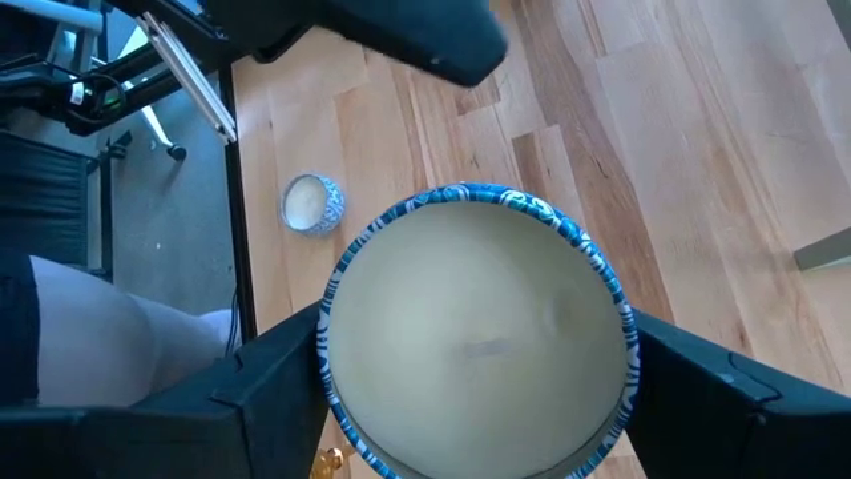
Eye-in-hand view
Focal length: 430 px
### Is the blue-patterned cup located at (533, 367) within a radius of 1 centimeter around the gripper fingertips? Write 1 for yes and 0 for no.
0

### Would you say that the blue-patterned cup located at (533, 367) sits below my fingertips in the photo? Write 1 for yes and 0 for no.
1

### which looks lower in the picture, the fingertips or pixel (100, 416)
pixel (100, 416)

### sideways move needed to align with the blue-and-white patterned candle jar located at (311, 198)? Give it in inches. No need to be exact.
5 inches to the left

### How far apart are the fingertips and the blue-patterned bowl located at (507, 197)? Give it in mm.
40 millimeters

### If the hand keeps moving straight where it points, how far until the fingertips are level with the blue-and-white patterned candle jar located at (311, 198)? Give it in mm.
333 millimeters

